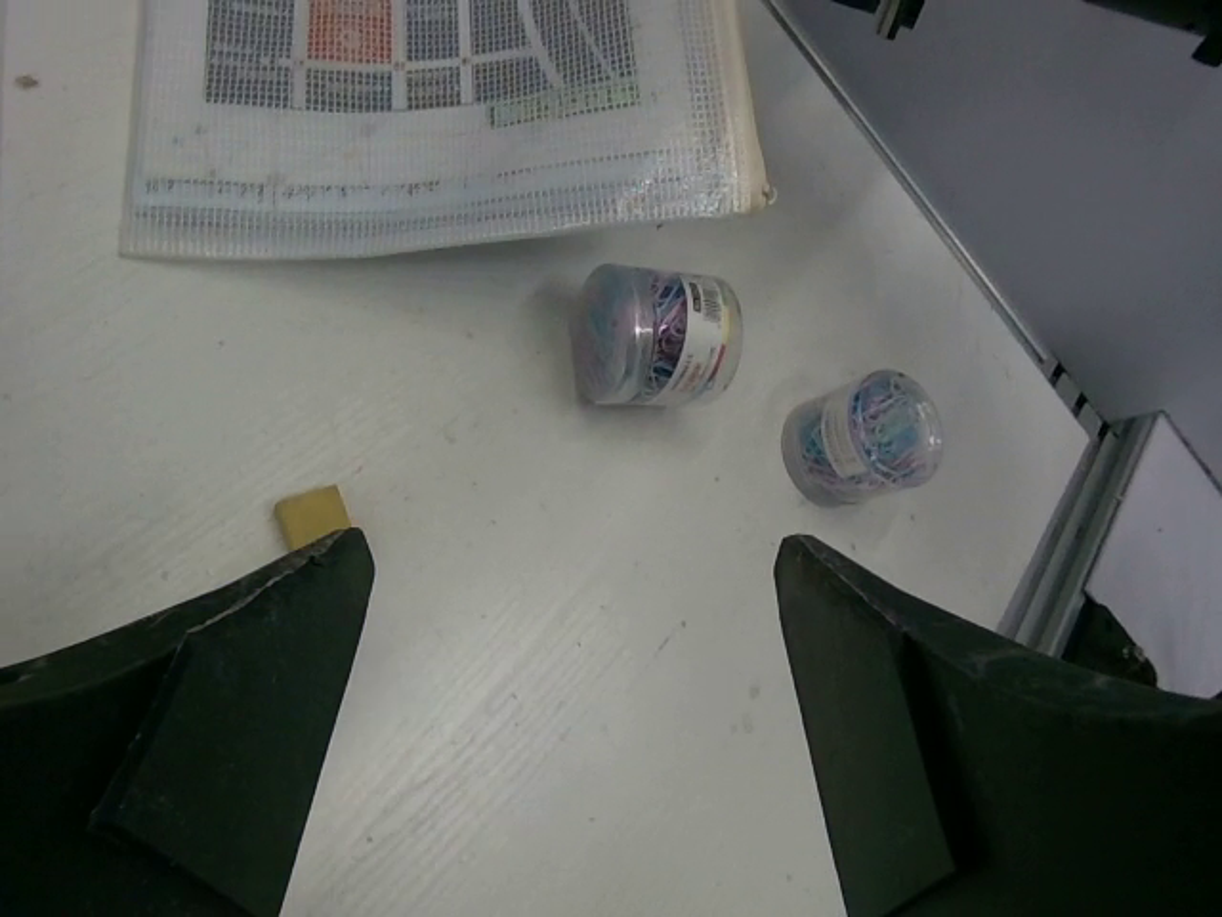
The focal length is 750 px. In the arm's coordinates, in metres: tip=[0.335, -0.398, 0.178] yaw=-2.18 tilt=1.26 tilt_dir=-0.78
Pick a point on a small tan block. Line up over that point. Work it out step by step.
Small tan block: pixel (312, 516)
Going straight down, the gripper lands at: (389, 631)
Error right in the image ≈ -0.034 m
Error up in the image ≈ 0.037 m
Image right, in the arm's axes = (cos(yaw), sin(yaw)) = (cos(-2.18), sin(-2.18)) = (-0.572, -0.820)
Image up, in the arm's axes = (-sin(yaw), cos(yaw)) = (0.820, -0.572)
Move = error right × image right + error up × image up = -0.034 × (-0.572, -0.820) + 0.037 × (0.820, -0.572) = (0.050, 0.007) m
Goal = tip + move = (0.335, -0.398) + (0.050, 0.007) = (0.385, -0.391) m
Distance to move = √(0.050² + 0.007²) = 0.050 m
Lined up already (within 0.02 m)? 0.050 ≥ 0.02, so no
